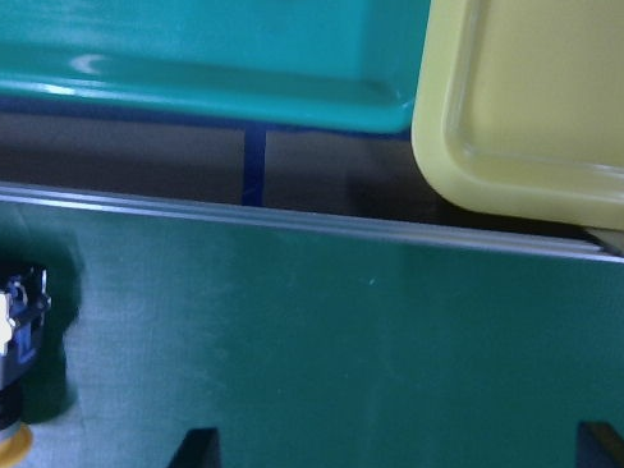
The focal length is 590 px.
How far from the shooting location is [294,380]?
0.784 feet

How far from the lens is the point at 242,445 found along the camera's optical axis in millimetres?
248

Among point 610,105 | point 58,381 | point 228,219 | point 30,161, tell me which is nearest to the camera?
point 228,219

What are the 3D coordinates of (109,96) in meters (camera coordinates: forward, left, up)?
(0.259, 0.086, 0.059)

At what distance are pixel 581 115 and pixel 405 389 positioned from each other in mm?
151

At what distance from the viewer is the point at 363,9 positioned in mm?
266

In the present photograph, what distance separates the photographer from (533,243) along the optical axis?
229mm

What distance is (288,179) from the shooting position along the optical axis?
0.290 metres

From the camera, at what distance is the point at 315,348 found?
0.235 meters

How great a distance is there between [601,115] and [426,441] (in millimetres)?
169

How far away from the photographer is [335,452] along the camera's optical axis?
0.246 m

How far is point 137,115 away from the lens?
286 mm

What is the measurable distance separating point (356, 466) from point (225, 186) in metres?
0.141

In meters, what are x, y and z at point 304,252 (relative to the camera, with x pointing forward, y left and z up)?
(0.225, 0.003, -0.007)

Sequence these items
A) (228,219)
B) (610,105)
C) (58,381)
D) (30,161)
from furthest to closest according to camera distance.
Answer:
(30,161) → (610,105) → (58,381) → (228,219)

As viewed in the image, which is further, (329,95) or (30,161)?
(30,161)

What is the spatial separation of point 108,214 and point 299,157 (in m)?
0.097

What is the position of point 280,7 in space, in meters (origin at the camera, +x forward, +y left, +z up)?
(0.268, 0.014, 0.102)

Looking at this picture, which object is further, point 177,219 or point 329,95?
point 329,95

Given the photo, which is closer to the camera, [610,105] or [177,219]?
[177,219]

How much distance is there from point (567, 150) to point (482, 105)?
1.82 inches

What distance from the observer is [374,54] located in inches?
10.65

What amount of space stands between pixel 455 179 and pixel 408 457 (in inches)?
4.66
